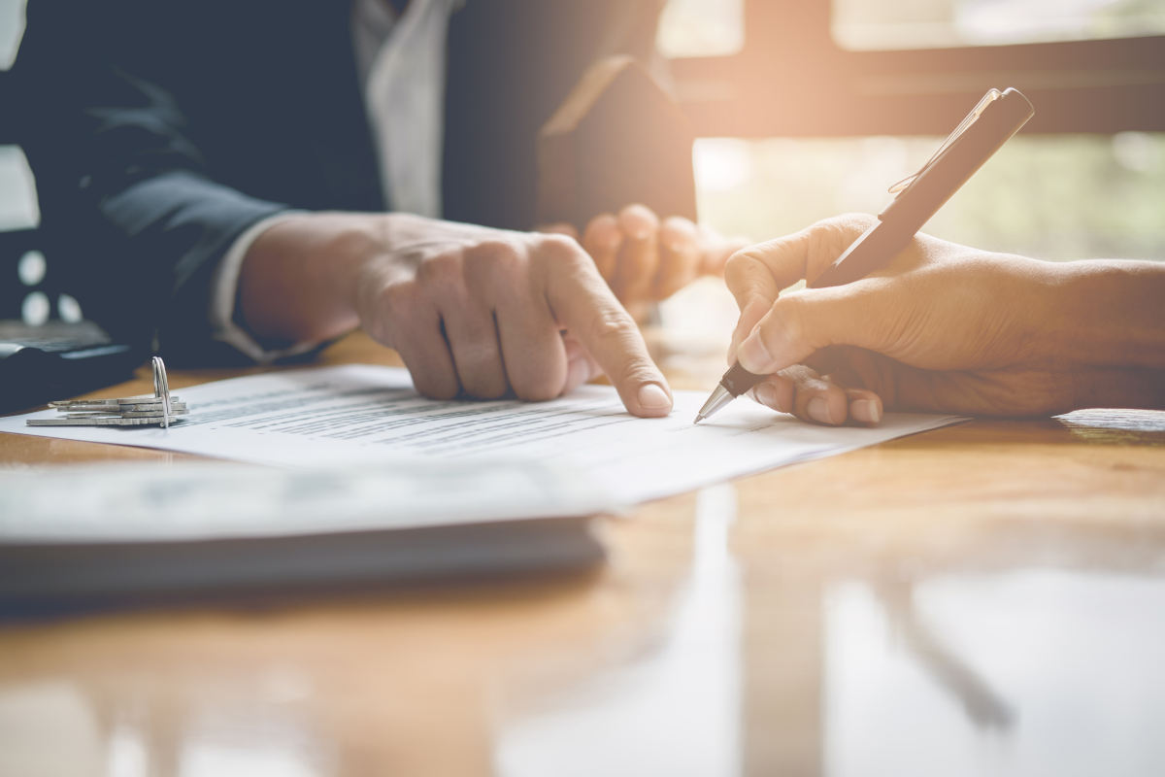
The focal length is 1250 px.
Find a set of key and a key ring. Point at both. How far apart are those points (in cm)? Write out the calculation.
Set of key: pixel (121, 408), depth ≈ 39.1 cm
Key ring: pixel (162, 388), depth ≈ 37.5 cm
Difference in the image plane ≈ 1.9 cm
Depth difference = 39.1 - 37.5 = 1.6 cm
Distance = √(difference in the image plane² + depth difference²) = √(1.9² + 1.6²) = 2.5 cm
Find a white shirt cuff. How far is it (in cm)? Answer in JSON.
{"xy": [231, 293], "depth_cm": 53.5}
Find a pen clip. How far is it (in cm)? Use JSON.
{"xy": [949, 139], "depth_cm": 37.8}
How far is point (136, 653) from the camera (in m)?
0.228
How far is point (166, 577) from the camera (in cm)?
24.6
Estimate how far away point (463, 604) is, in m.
0.244
